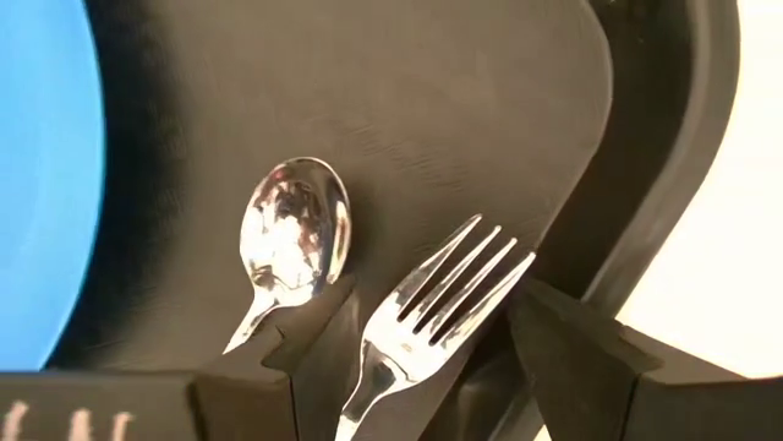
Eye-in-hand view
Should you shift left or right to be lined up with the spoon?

left

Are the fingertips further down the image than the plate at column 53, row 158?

yes

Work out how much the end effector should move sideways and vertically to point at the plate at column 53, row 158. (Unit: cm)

12.6 cm left, 3.0 cm up

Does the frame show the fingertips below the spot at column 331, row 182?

yes

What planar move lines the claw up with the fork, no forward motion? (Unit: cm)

0.7 cm left, 1.1 cm down

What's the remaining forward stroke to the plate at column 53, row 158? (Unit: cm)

3.9 cm

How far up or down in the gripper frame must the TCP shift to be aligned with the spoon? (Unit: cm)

1.6 cm up

